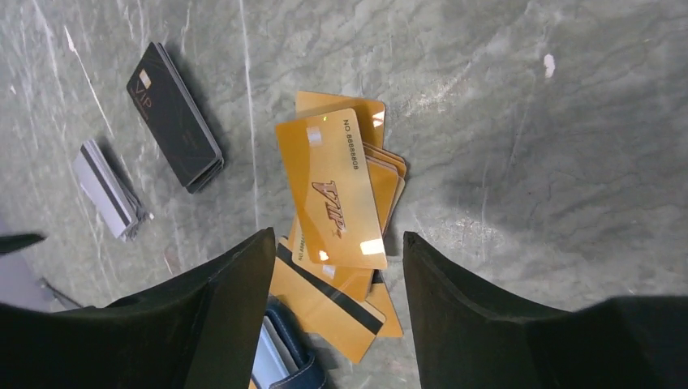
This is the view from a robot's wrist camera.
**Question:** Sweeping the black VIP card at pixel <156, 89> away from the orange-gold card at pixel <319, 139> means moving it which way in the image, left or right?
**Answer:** Left.

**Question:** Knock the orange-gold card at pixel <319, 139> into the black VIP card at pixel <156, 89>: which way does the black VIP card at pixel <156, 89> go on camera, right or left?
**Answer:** Left.

